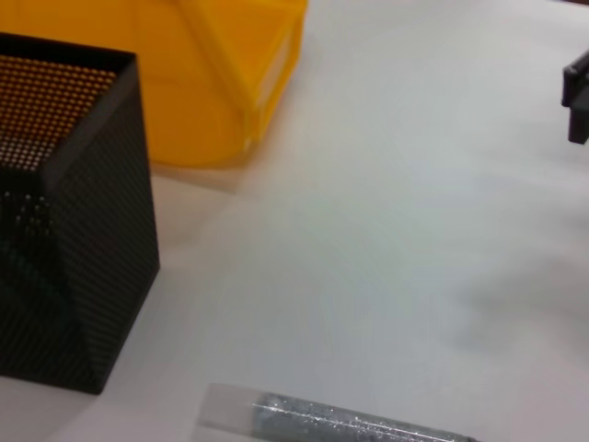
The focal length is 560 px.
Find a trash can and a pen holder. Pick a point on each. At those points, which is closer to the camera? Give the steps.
Trash can: at (185, 75), depth ≈ 27.7 cm
Pen holder: at (64, 212), depth ≈ 16.3 cm
Compare the depths: 16.3 < 27.7
Closer to the camera: pen holder
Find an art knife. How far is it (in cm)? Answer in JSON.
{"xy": [350, 424], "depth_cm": 20.7}
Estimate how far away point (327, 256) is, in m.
0.284
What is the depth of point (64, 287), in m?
0.176
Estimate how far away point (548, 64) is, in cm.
47.3
